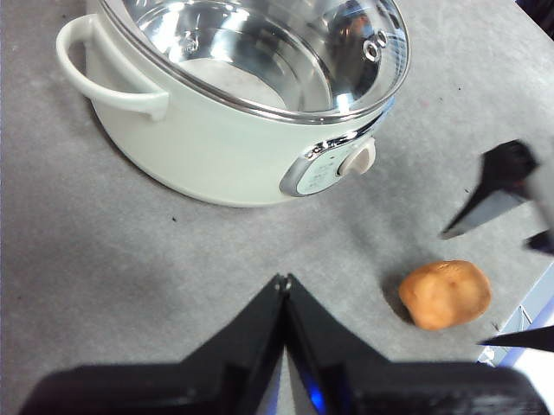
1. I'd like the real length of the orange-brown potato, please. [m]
about 0.080 m
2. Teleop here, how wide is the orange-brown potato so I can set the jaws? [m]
about 0.056 m
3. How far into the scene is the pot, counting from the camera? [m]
about 0.235 m
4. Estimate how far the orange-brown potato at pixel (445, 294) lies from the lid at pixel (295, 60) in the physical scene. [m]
about 0.277 m
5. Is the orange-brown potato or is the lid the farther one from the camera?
the lid
